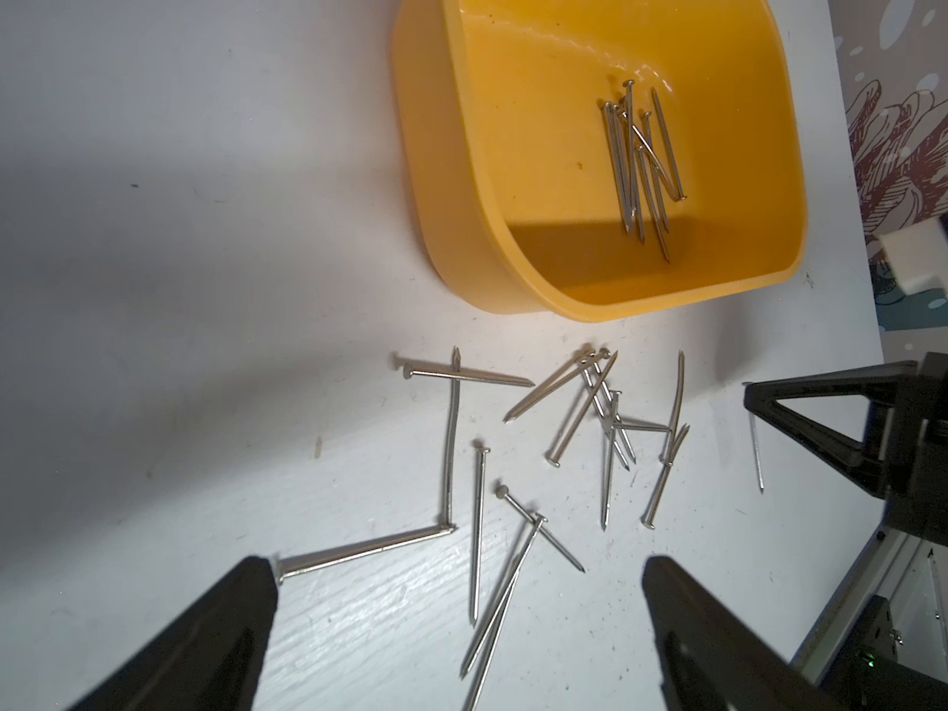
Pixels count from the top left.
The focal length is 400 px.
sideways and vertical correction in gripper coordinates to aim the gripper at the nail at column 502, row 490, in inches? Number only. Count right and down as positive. 0.7, 2.1
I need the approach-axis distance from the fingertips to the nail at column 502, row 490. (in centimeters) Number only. 7.8
